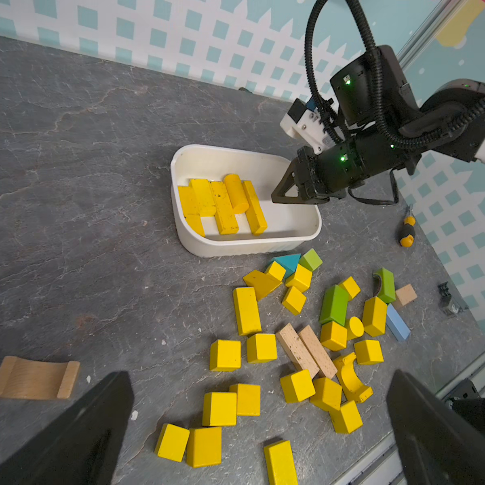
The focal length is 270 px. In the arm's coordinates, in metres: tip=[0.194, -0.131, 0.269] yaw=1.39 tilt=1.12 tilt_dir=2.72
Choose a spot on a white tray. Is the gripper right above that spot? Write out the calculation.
White tray: pixel (198, 160)
Where the gripper would land: (147, 417)
Error right in the image ≈ -0.001 m
Error up in the image ≈ 0.315 m
Image right, in the arm's axes = (cos(yaw), sin(yaw)) = (cos(1.39), sin(1.39)) = (0.180, 0.984)
Image up, in the arm's axes = (-sin(yaw), cos(yaw)) = (-0.984, 0.180)
Move = error right × image right + error up × image up = -0.001 × (0.180, 0.984) + 0.315 × (-0.984, 0.180) = (-0.310, 0.056) m
Target = tip + move = (0.194, -0.131) + (-0.310, 0.056) = (-0.116, -0.075) m
Distance to move = √((-0.310)² + 0.056²) = 0.315 m
Lined up (within 0.02 m)? 0.315 ≥ 0.02, so no
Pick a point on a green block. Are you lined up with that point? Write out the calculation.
Green block: pixel (336, 295)
Where the gripper would land: (147, 417)
Error right in the image ≈ 0.260 m
Error up in the image ≈ 0.164 m
Image right, in the arm's axes = (cos(yaw), sin(yaw)) = (cos(1.39), sin(1.39)) = (0.180, 0.984)
Image up, in the arm's axes = (-sin(yaw), cos(yaw)) = (-0.984, 0.180)
Move = error right × image right + error up × image up = 0.260 × (0.180, 0.984) + 0.164 × (-0.984, 0.180) = (-0.115, 0.285) m
Target = tip + move = (0.194, -0.131) + (-0.115, 0.285) = (0.079, 0.154) m
Distance to move = √((-0.115)² + 0.285²) = 0.307 m
Lined up (within 0.02 m)? 0.307 ≥ 0.02, so no
